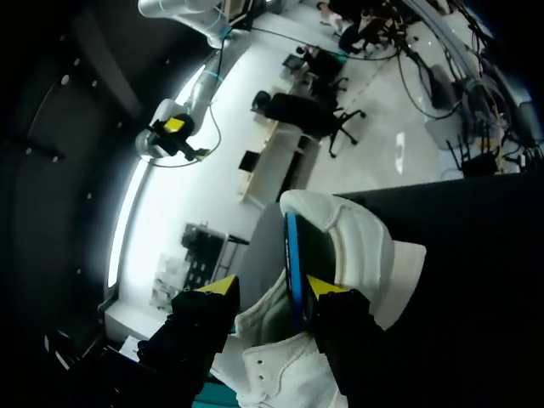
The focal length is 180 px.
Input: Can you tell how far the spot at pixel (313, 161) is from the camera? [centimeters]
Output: ~257.1 cm
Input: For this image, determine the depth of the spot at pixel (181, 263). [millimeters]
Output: ~2414 mm
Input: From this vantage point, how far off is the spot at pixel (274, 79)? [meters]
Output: ~3.202 m
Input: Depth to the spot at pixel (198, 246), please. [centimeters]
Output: ~242.4 cm
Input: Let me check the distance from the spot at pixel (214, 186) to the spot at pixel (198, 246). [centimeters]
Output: ~104.5 cm
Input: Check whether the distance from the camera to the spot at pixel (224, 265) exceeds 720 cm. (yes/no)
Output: No
